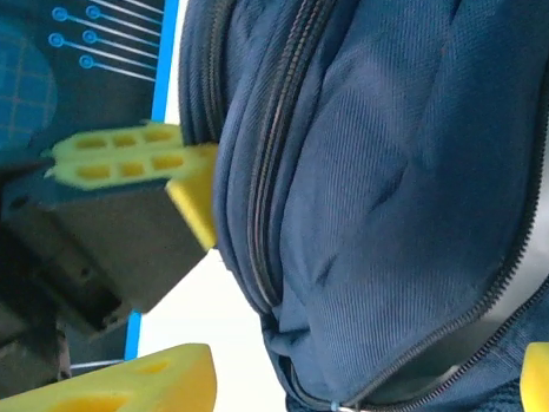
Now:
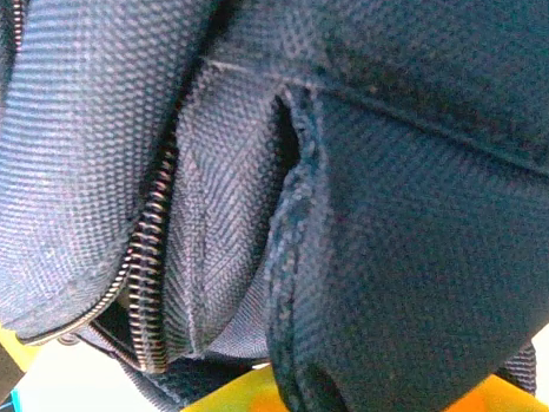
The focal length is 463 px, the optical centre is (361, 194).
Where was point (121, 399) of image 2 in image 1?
[234, 379]
